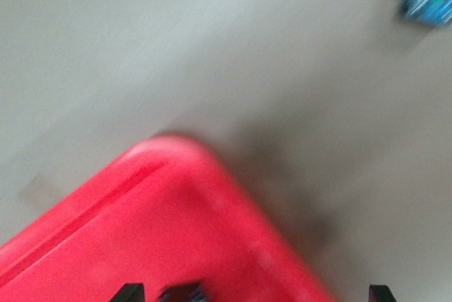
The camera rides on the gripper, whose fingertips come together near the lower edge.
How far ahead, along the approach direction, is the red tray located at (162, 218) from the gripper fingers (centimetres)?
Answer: ~11.0 cm
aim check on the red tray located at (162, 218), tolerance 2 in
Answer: no
